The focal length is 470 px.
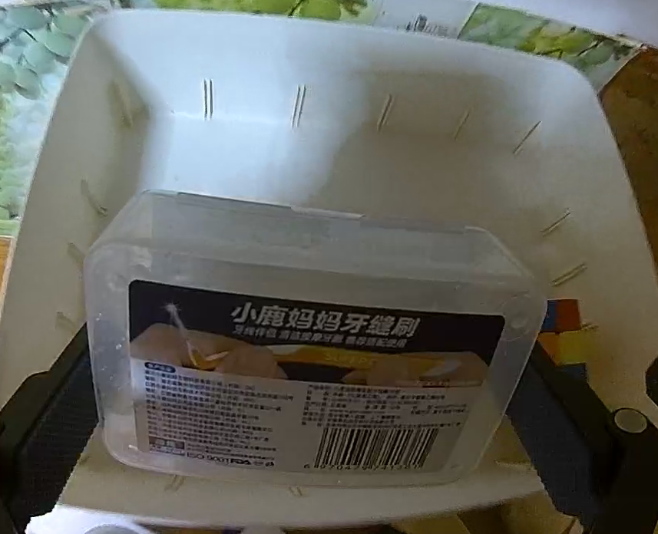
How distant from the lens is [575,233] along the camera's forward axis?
0.905 ft

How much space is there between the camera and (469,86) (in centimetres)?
27.5

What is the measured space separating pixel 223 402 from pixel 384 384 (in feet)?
0.101

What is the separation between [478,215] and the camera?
0.306m

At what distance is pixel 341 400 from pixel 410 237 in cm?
3.7

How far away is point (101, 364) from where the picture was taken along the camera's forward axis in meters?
0.083

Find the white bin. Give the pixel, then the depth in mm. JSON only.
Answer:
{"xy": [627, 216], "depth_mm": 228}

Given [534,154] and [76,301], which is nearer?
[76,301]

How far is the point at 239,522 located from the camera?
144 millimetres

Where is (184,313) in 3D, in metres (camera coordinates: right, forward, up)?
(-0.025, 0.079, -0.009)

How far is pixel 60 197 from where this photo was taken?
0.196 m

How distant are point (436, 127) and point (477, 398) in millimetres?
254

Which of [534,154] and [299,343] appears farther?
[534,154]

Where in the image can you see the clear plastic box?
[308, 331]

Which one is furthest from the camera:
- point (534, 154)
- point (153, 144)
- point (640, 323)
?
point (534, 154)

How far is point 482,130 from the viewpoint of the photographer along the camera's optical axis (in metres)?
0.315

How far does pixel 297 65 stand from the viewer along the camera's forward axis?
0.841ft

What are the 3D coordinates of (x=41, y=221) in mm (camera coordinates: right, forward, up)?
(-125, 179, 16)

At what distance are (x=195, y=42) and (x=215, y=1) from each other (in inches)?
1.02
